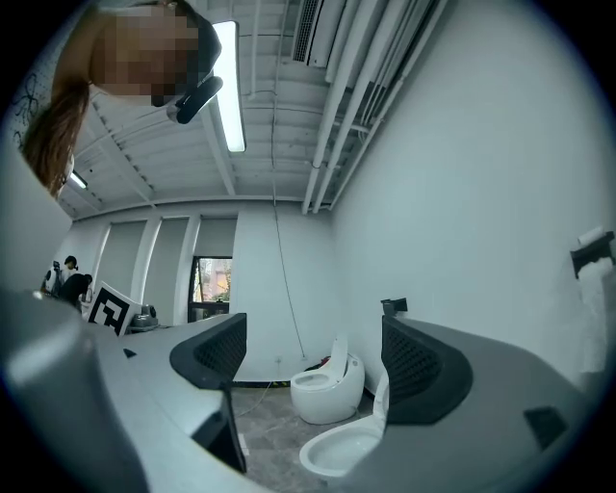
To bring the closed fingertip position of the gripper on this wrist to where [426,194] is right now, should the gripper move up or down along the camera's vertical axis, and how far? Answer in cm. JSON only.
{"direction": "up", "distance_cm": 37.5}

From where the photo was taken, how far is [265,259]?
2.014 metres

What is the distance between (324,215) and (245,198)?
4.411ft

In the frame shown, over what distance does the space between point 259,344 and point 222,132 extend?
2.648 meters

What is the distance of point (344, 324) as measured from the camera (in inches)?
71.75

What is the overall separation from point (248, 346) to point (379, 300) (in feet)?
5.342

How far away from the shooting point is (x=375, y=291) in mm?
1249

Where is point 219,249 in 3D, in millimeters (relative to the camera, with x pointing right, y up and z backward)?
(-1407, -71, -2132)

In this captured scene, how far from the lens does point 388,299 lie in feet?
3.266

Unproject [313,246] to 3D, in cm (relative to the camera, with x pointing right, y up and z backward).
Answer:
(8.6, -0.8, -221.9)

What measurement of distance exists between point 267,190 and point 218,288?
1762 millimetres

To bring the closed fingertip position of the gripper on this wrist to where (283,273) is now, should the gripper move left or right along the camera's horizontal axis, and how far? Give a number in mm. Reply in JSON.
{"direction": "left", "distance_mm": 329}

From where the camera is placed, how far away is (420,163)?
0.747 meters

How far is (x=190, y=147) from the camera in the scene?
1.348m

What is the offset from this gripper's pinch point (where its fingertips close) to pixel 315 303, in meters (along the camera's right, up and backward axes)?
(0.109, -0.737, -1.783)

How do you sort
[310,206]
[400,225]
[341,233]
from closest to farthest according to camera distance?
1. [400,225]
2. [341,233]
3. [310,206]

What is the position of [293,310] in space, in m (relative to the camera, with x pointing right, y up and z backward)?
(-0.192, -0.856, -1.816)

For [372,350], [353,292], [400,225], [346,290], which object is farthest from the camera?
[346,290]

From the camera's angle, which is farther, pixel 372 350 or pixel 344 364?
pixel 372 350

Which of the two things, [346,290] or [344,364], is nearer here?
[344,364]

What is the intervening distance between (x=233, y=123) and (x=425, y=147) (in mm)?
1536

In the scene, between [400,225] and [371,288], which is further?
[371,288]

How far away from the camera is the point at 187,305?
1.731 meters

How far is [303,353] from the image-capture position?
5.308 ft

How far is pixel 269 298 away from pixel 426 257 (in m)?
1.751

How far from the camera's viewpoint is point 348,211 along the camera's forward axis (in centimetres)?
184.1

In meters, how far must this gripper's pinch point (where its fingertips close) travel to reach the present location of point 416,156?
1.200
